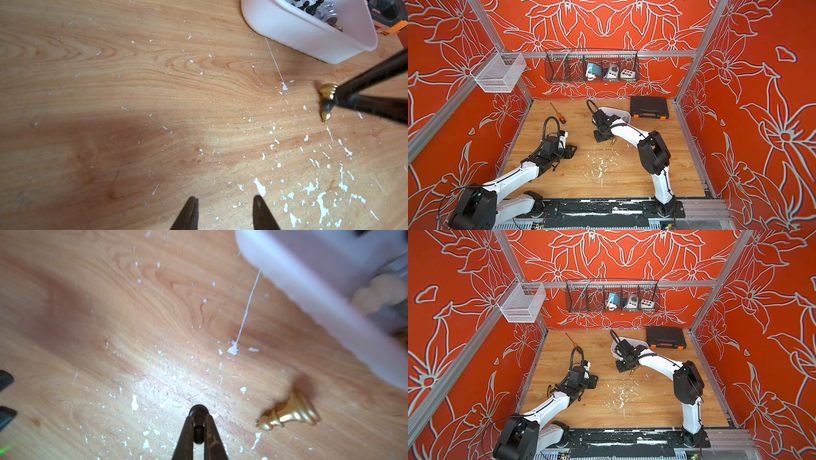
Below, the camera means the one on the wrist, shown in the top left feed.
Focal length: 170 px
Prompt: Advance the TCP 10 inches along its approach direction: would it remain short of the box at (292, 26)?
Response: no

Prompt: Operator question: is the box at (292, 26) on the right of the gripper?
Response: yes

